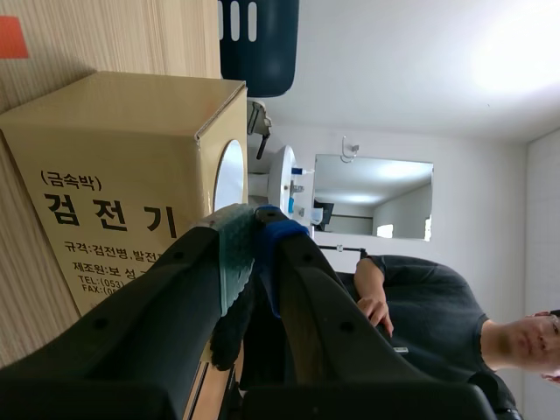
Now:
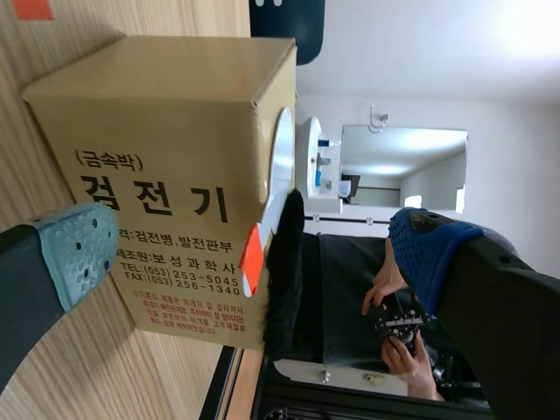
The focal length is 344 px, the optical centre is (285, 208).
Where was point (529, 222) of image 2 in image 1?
[492, 251]
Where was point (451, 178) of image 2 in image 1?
[420, 208]
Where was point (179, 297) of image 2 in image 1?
hidden
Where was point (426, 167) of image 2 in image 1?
[397, 197]
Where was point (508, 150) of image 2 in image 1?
[471, 182]
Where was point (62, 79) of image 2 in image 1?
[33, 109]
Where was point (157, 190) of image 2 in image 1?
[114, 208]
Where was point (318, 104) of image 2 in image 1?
[293, 134]
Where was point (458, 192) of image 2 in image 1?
[427, 221]
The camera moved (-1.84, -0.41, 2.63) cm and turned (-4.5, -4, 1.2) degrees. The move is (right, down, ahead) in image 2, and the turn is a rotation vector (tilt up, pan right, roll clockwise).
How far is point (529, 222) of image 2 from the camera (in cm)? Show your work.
In image 1: (492, 251)
Lens distortion: small
With the camera's turn undone = (492, 251) rotated by (4.5, 4, -1.2) degrees = (525, 220)
Disparity in x = 525 - 529 = -4 px, too small to triangulate
Estimated depth ~ 243.0 cm
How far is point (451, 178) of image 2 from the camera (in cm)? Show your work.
In image 1: (420, 208)
Lens distortion: small
With the camera's turn undone = (420, 208) rotated by (4.5, 4, -1.2) degrees = (449, 177)
Disparity in x = 449 - 451 = -2 px, too small to triangulate
Estimated depth ~ 264.5 cm
